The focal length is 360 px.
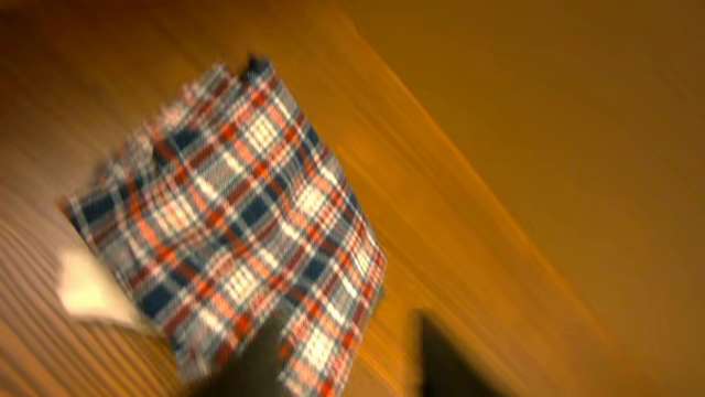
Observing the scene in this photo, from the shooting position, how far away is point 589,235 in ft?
1.93

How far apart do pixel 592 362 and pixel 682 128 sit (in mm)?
467

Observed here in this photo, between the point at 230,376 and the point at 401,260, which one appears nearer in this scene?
the point at 230,376

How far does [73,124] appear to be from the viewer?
34.0 cm

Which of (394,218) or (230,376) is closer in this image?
(230,376)

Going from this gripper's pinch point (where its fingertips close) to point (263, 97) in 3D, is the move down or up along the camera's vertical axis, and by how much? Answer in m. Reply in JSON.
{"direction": "up", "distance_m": 0.111}

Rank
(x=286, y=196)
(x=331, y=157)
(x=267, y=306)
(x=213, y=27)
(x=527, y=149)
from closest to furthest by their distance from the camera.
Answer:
(x=267, y=306)
(x=286, y=196)
(x=331, y=157)
(x=213, y=27)
(x=527, y=149)

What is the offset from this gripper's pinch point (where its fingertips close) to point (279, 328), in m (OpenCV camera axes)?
(-0.016, -0.004, -0.012)

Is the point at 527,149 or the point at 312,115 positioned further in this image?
the point at 527,149

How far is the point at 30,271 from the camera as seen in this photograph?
296mm

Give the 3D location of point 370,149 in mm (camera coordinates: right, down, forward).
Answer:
(26, -73, 526)

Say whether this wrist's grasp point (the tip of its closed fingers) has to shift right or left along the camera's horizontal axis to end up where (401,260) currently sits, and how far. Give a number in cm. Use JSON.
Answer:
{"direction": "right", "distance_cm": 6.8}

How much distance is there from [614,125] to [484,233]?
24.2 centimetres

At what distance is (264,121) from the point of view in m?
0.27

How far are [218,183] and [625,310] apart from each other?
0.74 metres

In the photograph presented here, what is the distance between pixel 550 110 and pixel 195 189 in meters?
0.47

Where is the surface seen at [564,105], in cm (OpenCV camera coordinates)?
(28.7, -12.7, 48.1)

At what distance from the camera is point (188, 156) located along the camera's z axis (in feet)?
0.82

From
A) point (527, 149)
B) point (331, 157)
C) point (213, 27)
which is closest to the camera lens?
point (331, 157)

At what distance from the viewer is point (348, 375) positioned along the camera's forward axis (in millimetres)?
415

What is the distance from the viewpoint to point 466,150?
2.039 feet

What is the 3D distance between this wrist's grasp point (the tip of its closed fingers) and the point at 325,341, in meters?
0.19

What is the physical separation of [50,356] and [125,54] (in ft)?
0.98

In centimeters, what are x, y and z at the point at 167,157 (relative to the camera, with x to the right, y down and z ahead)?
(-12.8, -2.9, 24.6)

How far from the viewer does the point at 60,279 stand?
0.30m

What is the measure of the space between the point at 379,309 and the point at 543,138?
34.7 centimetres

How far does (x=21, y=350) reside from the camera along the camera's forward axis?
28.2 centimetres
